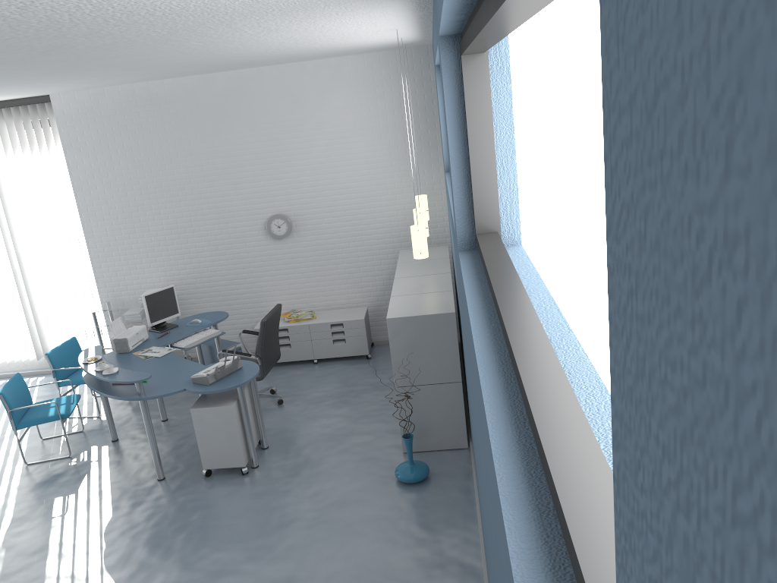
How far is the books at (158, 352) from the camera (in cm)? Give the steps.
Edges: (136, 352), (173, 351)
Physical size ≈ 33.4 cm
Size in the image = √((173 − 136)² + (352 − 351)²) = 37 px
Focal length ≈ 670 px
Depth = focal length × physical size / size in the image = 670 × 33.4 / 37 = 604.8 cm
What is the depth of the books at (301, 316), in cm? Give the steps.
Edges: (283, 317), (314, 311)
Physical size ≈ 35.8 cm
Size in the image = √((314 − 283)² + (317 − 311)²) = 32 px
Depth = focal length × physical size / size in the image = 670 × 35.8 / 32 = 749.6 cm
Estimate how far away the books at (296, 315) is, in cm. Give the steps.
Edges: (281, 316), (314, 311)
Physical size ≈ 37.0 cm
Size in the image = √((314 − 281)² + (316 − 311)²) = 33 px
Depth = focal length × physical size / size in the image = 670 × 37.0 / 33 = 751.2 cm
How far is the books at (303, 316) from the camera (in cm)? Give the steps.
Edges: (288, 320), (315, 315)
Physical size ≈ 31.0 cm
Size in the image = √((315 − 288)² + (320 − 315)²) = 27 px
Depth = focal length × physical size / size in the image = 670 × 31.0 / 27 = 769.3 cm
